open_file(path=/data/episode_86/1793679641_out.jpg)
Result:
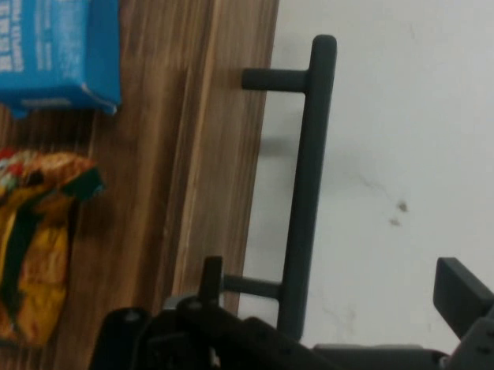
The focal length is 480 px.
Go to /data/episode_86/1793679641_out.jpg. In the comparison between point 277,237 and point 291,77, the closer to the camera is point 291,77.
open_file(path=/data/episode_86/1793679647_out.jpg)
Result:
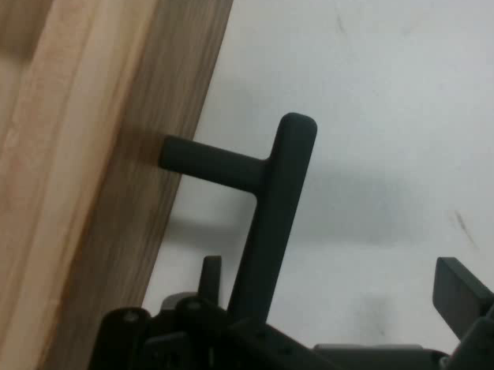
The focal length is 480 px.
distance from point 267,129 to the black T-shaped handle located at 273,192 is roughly 106 millimeters
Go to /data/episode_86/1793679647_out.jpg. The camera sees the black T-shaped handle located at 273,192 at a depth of 162 millimeters.
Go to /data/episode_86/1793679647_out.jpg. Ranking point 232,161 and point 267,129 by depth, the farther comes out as point 267,129.
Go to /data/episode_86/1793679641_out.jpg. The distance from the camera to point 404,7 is 349 millimeters.
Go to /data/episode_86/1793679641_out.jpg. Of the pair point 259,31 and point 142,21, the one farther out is point 259,31.
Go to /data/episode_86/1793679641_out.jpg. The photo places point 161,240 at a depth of 228 millimeters.
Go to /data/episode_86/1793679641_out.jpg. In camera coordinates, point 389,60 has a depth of 347 millimeters.
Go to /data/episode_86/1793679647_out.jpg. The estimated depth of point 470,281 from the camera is 152 millimeters.
